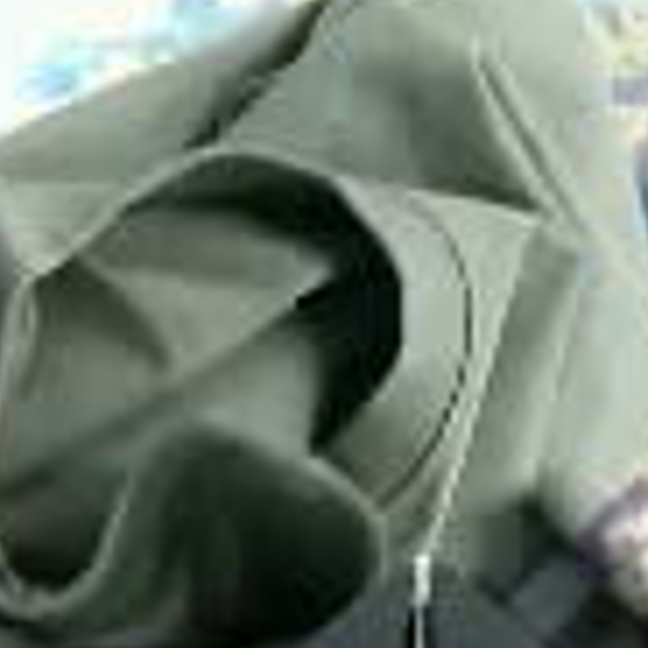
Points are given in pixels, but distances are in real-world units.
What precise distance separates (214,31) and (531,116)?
0.403 ft

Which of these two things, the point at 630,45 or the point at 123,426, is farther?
the point at 630,45

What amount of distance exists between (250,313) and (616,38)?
218 mm

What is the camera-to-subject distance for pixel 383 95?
20.52 inches

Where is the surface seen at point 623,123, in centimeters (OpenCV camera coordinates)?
(10.7, -7.2, 60.1)

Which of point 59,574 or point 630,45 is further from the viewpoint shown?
point 630,45

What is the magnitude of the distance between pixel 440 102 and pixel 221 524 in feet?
0.553

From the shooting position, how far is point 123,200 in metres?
0.429

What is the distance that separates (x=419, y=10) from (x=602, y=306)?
11.5cm

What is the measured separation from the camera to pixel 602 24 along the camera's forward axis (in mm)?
598

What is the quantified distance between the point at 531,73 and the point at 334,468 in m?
0.183

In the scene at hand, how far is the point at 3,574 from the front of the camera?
1.310ft

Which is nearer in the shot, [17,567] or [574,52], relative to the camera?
[17,567]

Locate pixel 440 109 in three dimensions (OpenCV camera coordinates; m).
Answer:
(0.036, -0.067, 0.526)

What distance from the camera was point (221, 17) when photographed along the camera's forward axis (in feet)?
1.595

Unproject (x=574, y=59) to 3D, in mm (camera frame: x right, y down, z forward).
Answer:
(86, -91, 579)

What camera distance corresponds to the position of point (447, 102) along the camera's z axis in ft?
1.731

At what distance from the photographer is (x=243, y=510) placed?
423 millimetres

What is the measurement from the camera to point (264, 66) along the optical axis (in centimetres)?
49.5

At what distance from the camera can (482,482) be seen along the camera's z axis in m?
0.489

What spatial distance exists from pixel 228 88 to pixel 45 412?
0.384 ft
